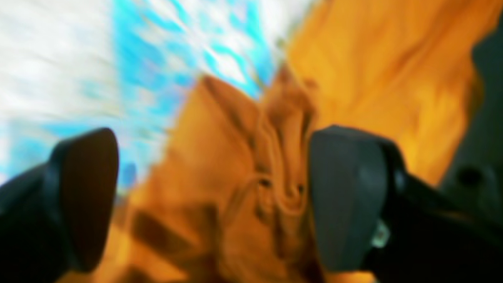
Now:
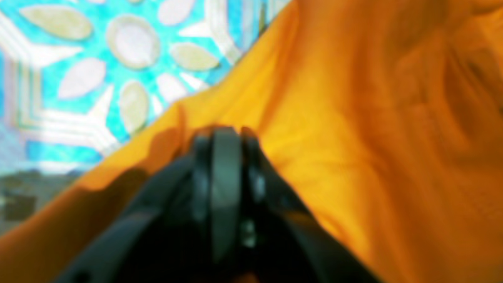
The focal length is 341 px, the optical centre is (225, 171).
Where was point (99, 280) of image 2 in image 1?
on the gripper
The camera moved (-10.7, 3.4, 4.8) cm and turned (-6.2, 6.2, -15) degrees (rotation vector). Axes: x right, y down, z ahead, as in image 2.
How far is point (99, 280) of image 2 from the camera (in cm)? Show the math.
In image 1: it moves with the camera, so can't triangulate
Depth by eye ≈ 6.3 cm
